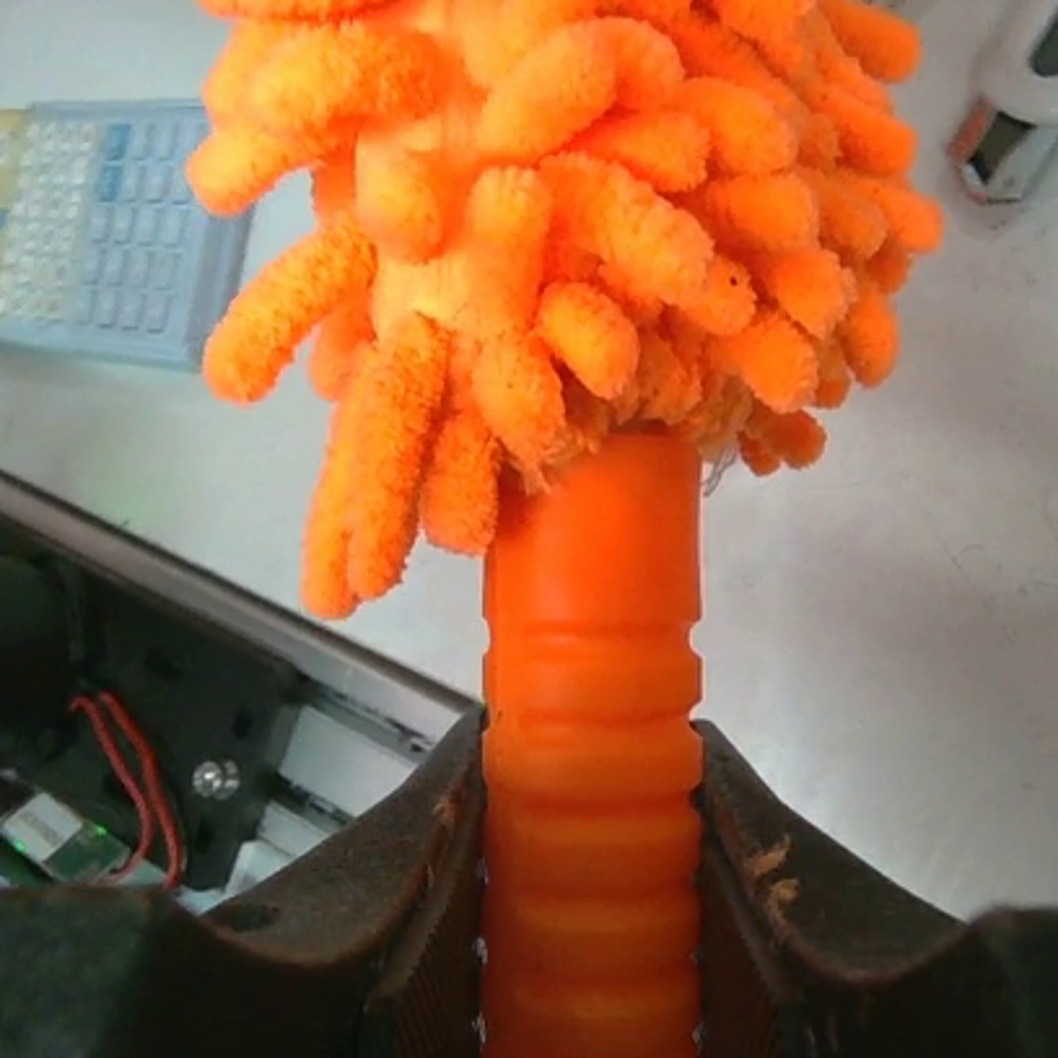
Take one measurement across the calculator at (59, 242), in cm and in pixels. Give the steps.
True size: about 7.9 cm
Endpoints: (44, 347), (80, 104)
Size in the image = sqrt((80 - 44)^2 + (347 - 104)^2) = 246 px
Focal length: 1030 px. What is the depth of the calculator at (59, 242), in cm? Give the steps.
Depth = focal length * true size / size in the image = 1030 * 7.9 / 246 = 33.1 cm
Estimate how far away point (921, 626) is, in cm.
22.6
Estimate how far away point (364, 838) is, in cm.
9.6
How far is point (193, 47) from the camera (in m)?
0.327
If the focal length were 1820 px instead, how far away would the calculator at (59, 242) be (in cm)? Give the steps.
Depth = focal length * true size / size in the image = 1820 * 7.9 / 246 = 58.4 cm
